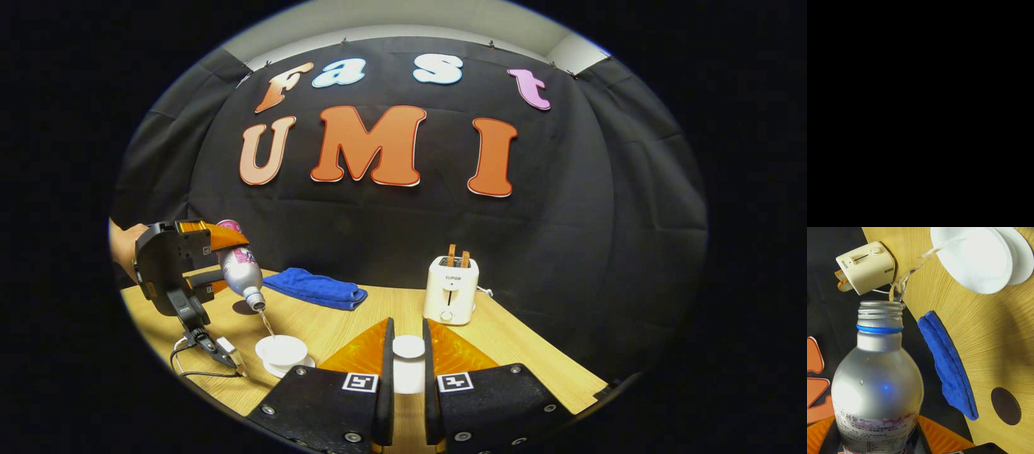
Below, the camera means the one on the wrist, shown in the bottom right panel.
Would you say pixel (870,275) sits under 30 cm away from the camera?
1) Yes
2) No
2
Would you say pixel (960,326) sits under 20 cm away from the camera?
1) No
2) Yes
1
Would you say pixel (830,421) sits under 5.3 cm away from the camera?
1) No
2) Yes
1
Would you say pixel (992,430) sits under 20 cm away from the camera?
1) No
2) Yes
1
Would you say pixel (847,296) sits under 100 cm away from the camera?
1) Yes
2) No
1
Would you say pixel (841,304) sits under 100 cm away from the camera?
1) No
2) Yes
2
